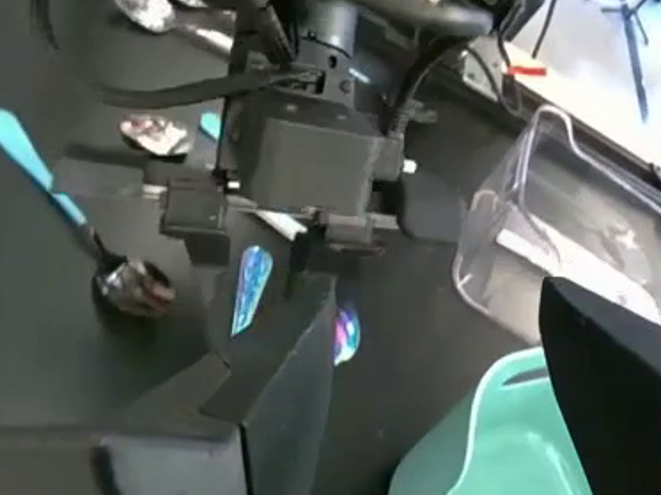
### How much more must the gripper move forward for its fingers to be level with the teal-handled spoon at (135,290)? Report lengths in m. Leave out the unit.
0.193

### Going 0.6 m along the direction the fingers point: short of the teal handle at (4,130) still? Return a boolean.
False

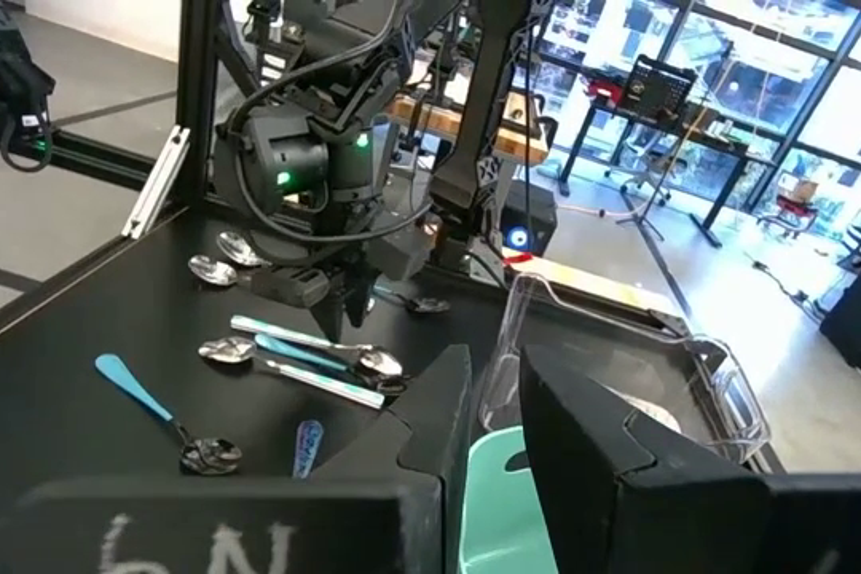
### How much more must the gripper move forward for its fingers to be level with the teal handle at (110,365)? Report lengths in m. Leave out the unit.
0.285

### Going 0.3 m along the direction the fingers point: short of the teal bin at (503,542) still? Return a boolean.
False

